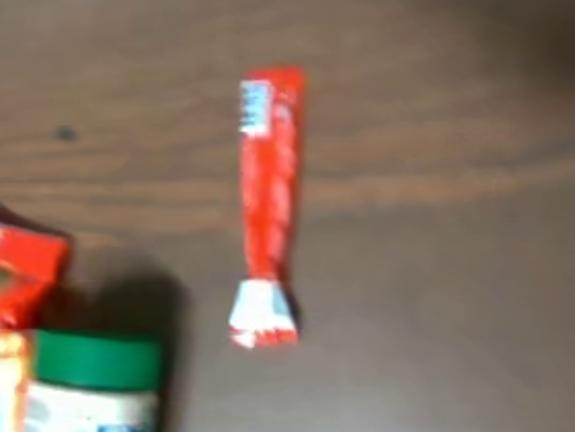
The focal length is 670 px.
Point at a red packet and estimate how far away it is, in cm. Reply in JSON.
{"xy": [261, 321], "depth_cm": 35.6}
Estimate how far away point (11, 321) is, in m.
0.379
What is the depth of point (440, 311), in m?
0.333
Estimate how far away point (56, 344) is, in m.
0.325
